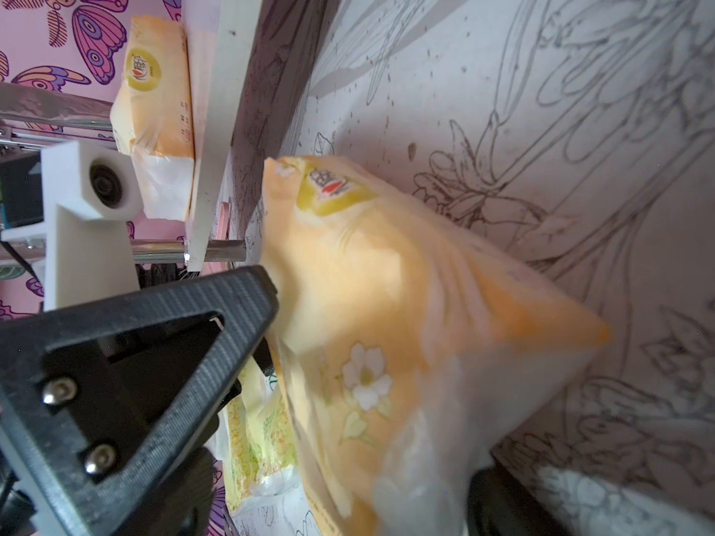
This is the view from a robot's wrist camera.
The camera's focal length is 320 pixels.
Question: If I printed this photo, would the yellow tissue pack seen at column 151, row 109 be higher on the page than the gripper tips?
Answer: yes

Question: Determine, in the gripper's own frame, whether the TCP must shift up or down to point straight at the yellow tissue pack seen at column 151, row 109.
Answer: up

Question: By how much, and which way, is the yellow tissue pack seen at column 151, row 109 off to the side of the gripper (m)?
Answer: left 0.134 meters

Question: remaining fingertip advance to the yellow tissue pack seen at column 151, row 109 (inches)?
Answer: around 7.6 inches

